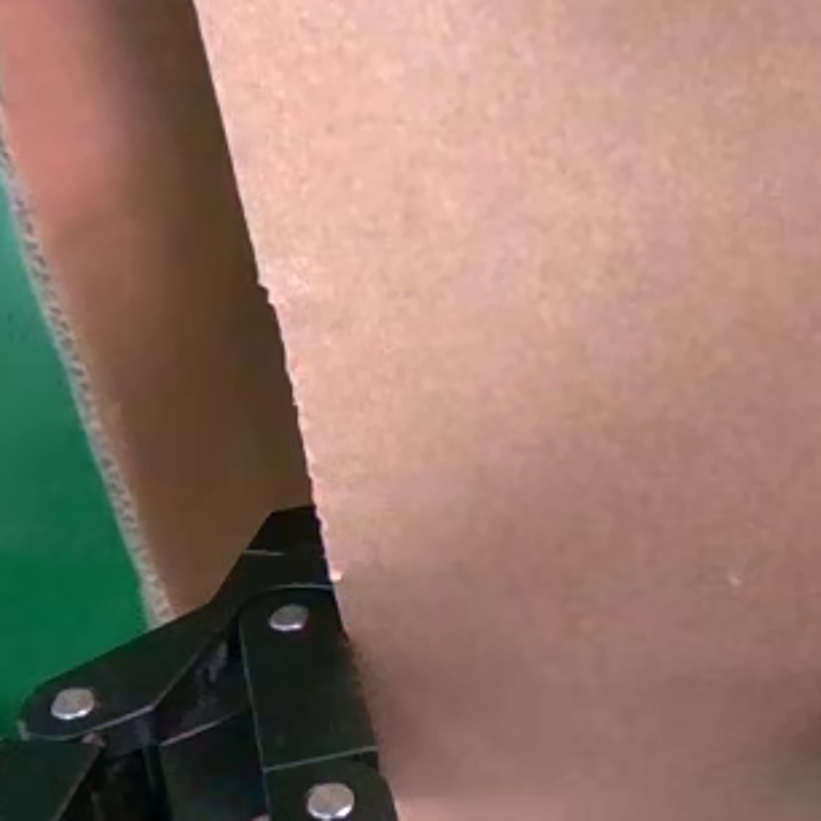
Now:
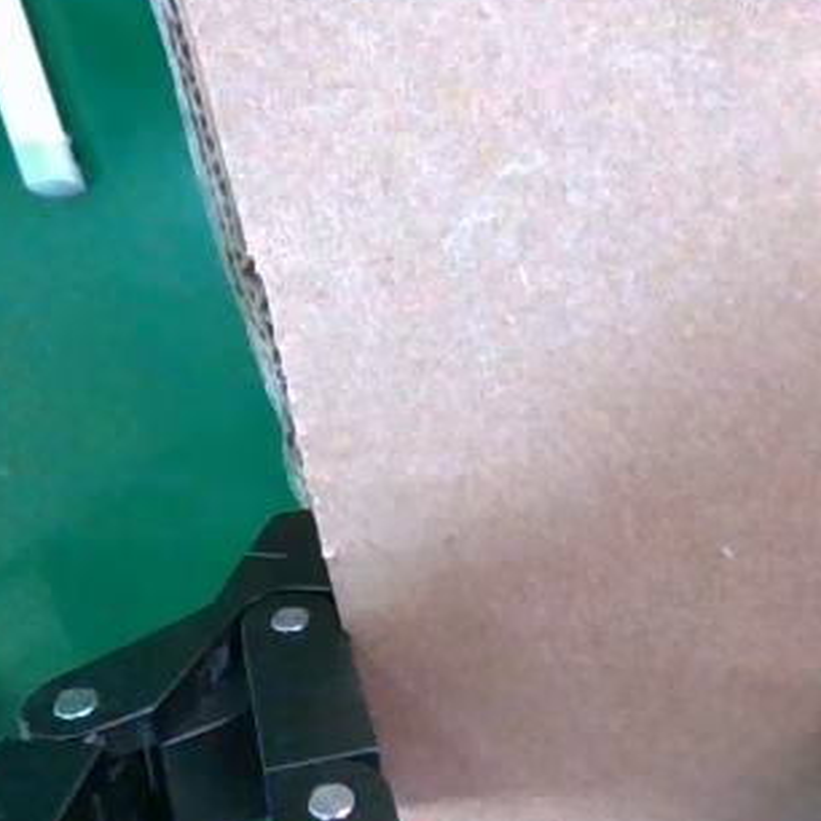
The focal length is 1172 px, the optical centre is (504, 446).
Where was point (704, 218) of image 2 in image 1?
moved
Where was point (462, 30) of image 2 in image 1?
moved
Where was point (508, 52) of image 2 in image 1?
moved
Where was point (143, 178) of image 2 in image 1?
out of view
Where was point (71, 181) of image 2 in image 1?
out of view
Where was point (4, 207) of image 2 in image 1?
out of view
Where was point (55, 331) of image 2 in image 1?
out of view
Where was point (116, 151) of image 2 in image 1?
out of view
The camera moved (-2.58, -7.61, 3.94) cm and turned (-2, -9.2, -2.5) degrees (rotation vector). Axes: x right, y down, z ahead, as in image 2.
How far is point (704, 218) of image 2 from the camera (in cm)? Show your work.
Match in image 1: it moved, so can't triangulate
Depth by eye ≈ 10.7 cm
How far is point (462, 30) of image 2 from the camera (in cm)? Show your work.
Match in image 1: it moved, so can't triangulate
Depth by eye ≈ 10.4 cm
